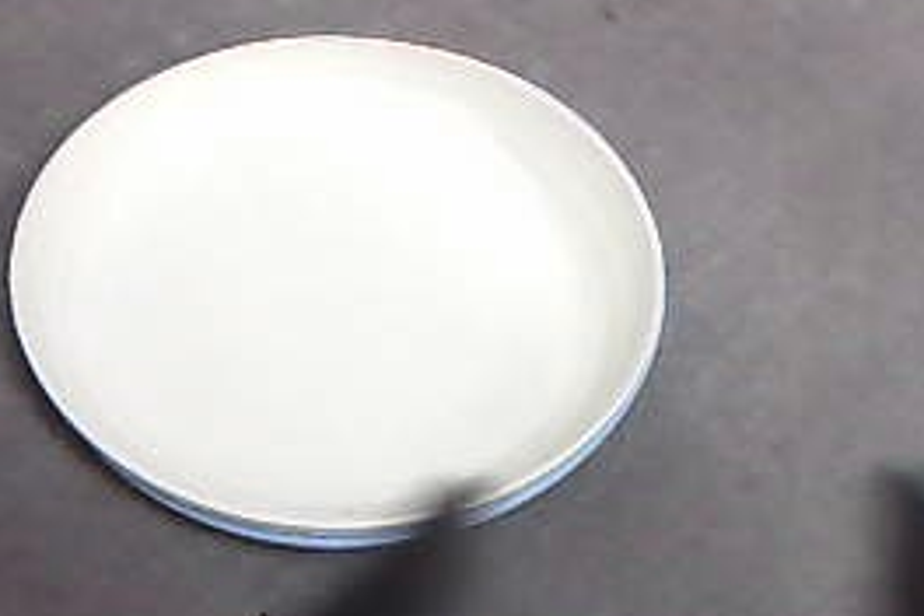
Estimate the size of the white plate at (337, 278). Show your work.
Actual span ≈ 21.0 cm
Edges: (12, 292), (663, 292)
Apparent span = 663 - 12 = 651 px
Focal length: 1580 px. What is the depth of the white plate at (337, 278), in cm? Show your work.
Distance = focal length × actual span / apparent span = 1580 × 21.0 / 651 = 51.0 cm
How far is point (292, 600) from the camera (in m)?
0.469
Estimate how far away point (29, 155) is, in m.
0.556
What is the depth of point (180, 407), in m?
0.496
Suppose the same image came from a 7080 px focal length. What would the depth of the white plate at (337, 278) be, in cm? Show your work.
Distance = focal length × actual span / apparent span = 7080 × 21.0 / 651 = 228.4 cm
